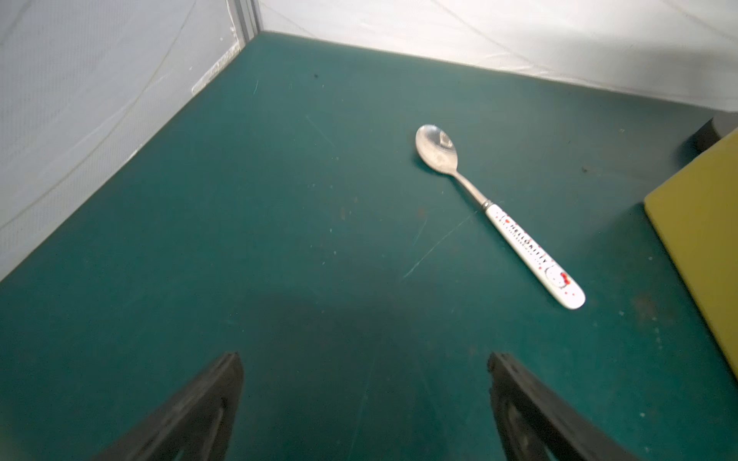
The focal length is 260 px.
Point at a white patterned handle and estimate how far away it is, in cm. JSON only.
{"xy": [559, 284], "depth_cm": 16.6}
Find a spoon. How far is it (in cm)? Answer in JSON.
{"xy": [434, 145], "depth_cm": 22.9}
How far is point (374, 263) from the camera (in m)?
0.177
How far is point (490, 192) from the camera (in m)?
0.221
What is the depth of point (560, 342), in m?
0.154
